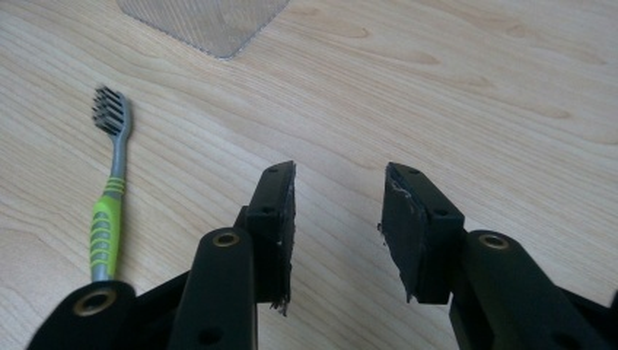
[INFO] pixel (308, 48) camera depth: 21 cm.
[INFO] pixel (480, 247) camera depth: 7 cm.
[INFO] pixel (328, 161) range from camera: 17 cm.
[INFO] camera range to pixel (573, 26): 22 cm.
